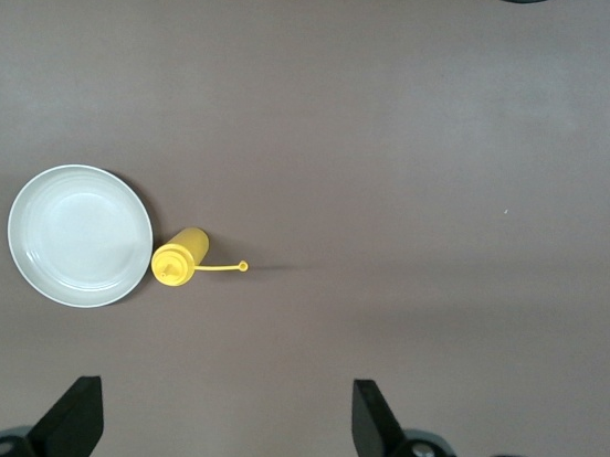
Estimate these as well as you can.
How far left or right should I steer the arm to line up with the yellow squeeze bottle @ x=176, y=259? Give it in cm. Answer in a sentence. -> I need to move sideways to line up with the yellow squeeze bottle @ x=176, y=259, and the move is 7.3 cm left.
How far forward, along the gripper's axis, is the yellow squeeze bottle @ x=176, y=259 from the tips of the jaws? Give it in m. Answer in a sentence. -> Counting only the direction the gripper points, the yellow squeeze bottle @ x=176, y=259 is ahead of the jaw tips by 0.289 m.
